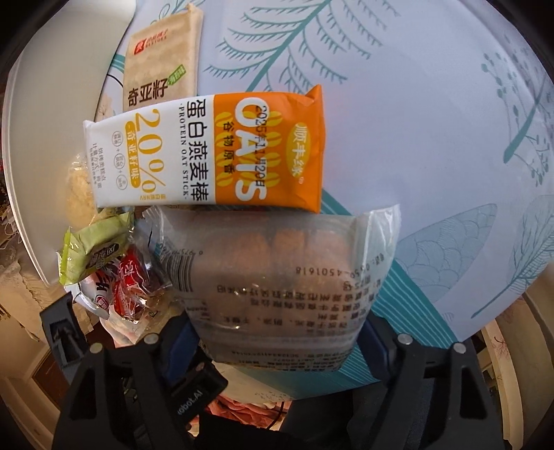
[request] Measure how far the surface at (x=124, y=98) and the surface at (x=345, y=207) are from each other. Use millimetres.
[reply] 138
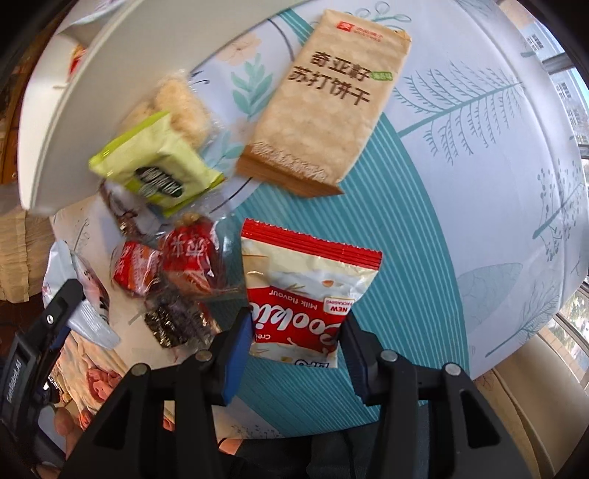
[request] Measure how far the surface at (x=252, y=257) and the surface at (x=128, y=262) are from each other. Use millimetres.
[reply] 108
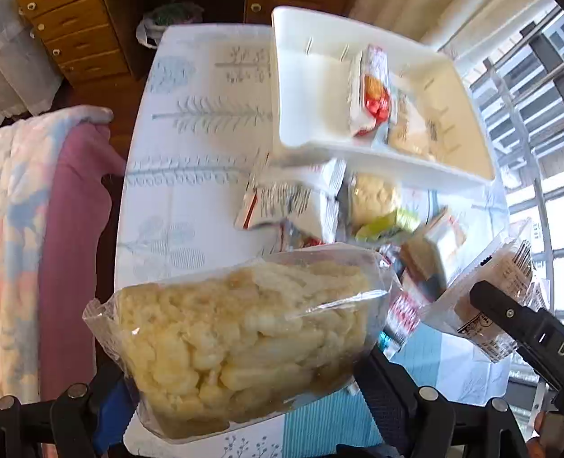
[request] Measure how far the surface at (x=442, y=435) and the surface at (x=57, y=351) are from each other. Use millimetres.
[reply] 611
